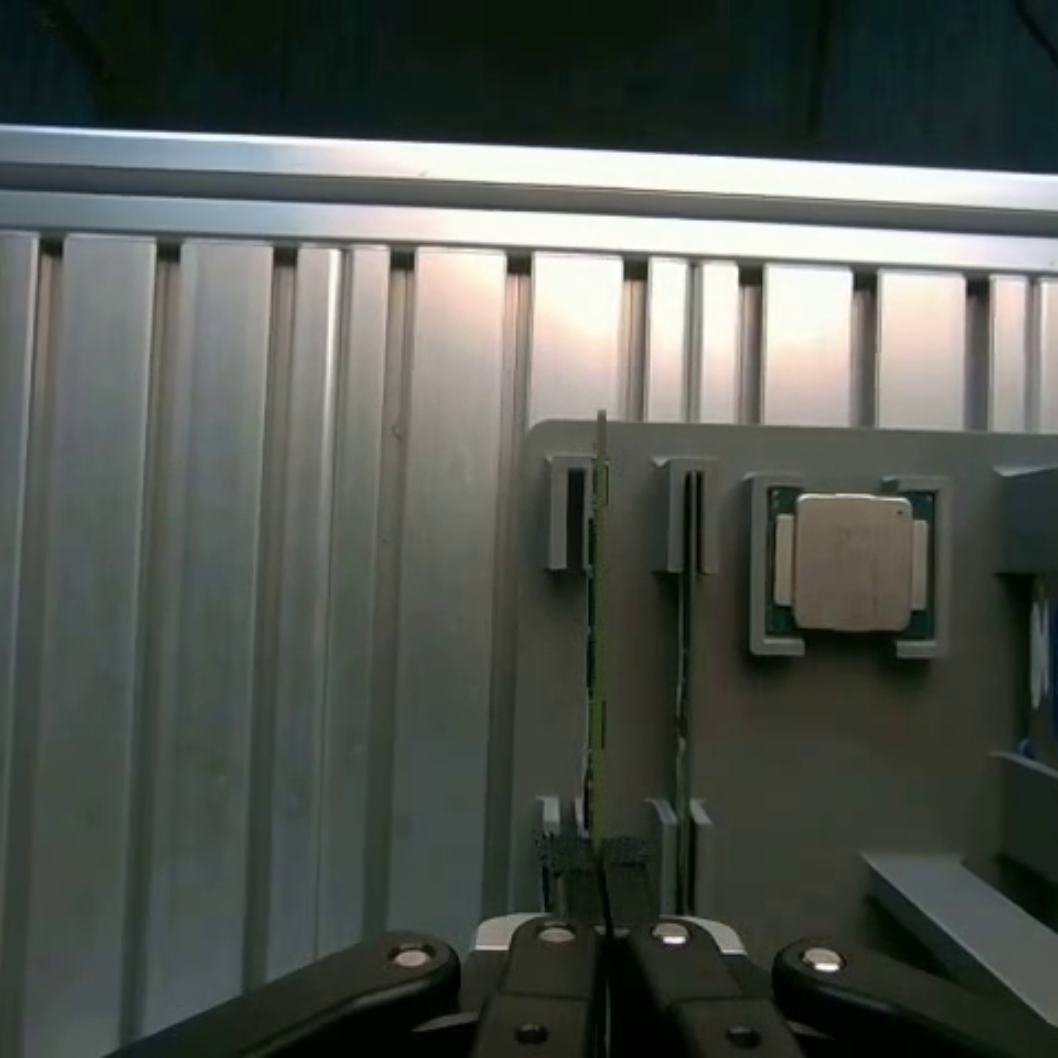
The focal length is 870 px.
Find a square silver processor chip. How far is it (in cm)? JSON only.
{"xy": [854, 541], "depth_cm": 27.3}
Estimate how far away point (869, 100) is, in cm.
118.3
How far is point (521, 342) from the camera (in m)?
0.30
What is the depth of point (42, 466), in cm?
29.0
